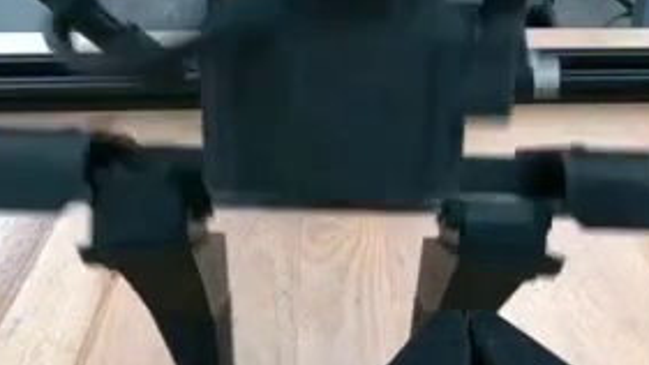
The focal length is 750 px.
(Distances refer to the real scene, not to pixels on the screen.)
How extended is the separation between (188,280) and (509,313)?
0.21m

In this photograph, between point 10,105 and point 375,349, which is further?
point 10,105

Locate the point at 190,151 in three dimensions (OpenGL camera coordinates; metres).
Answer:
(-0.036, 0.008, -0.211)

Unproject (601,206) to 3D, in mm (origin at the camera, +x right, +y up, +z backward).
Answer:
(72, -6, -188)

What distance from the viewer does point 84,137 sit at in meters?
0.19

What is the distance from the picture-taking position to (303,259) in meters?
0.40

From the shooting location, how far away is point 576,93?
0.58 metres

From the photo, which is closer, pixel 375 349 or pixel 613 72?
pixel 375 349

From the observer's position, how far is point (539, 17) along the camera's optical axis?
2.14 meters

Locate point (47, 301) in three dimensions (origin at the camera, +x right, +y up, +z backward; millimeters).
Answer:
(-136, -59, -379)

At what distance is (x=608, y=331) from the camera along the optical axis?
342 mm

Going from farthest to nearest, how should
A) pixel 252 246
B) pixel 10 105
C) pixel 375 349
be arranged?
pixel 10 105
pixel 252 246
pixel 375 349

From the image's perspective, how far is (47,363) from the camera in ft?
1.11

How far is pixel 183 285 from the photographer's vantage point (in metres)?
0.20

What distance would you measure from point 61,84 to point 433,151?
1.581 ft

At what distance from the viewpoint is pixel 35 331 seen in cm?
35.9

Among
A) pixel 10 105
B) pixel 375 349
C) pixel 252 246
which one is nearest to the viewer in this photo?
pixel 375 349

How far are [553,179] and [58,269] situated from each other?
0.951 feet

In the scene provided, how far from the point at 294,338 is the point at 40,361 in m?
0.11

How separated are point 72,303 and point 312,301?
118 mm

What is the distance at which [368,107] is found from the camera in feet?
0.49

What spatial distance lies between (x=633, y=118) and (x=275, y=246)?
30.1cm

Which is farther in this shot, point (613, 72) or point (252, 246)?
point (613, 72)
